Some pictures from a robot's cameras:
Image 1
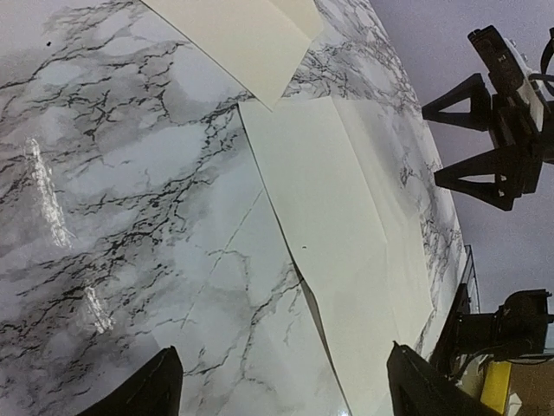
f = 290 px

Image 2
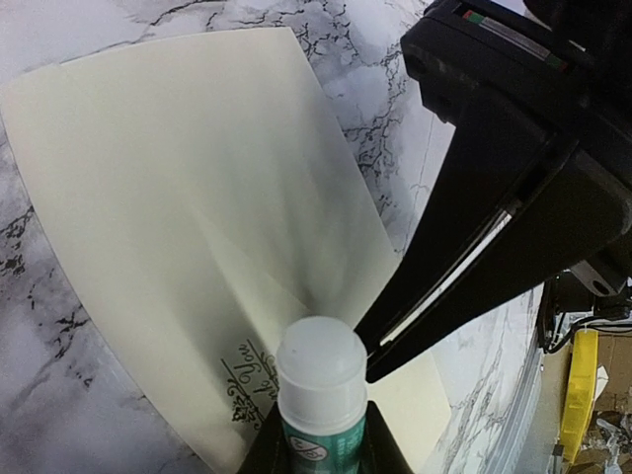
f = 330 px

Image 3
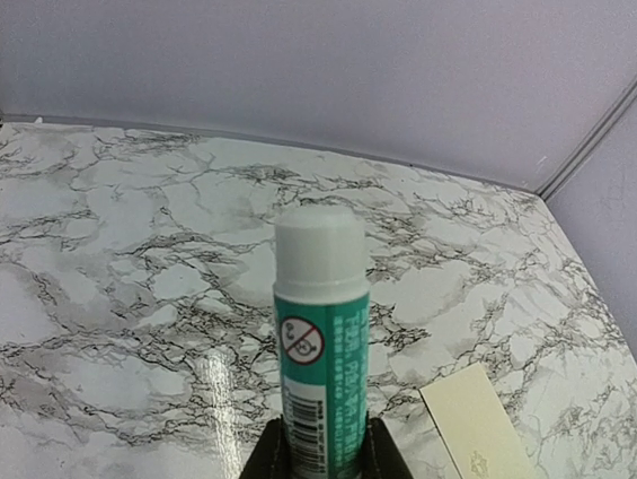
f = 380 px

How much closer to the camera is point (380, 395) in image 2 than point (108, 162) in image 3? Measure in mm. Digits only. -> 292
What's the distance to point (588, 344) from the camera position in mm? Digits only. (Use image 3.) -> 554
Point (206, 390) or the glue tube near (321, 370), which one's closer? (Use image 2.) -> glue tube near (321, 370)
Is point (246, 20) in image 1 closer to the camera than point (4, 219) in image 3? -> Yes
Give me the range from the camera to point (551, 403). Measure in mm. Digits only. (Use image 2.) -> 437
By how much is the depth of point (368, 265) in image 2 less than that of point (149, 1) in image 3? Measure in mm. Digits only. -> 236
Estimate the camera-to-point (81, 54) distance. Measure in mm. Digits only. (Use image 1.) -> 104
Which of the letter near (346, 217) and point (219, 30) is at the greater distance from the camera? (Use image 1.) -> letter near (346, 217)
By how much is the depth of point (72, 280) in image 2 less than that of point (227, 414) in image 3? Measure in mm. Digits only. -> 236
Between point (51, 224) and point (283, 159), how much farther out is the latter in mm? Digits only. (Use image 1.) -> 92
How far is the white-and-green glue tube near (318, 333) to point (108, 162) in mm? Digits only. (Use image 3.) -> 452
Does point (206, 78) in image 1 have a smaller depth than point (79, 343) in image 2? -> No
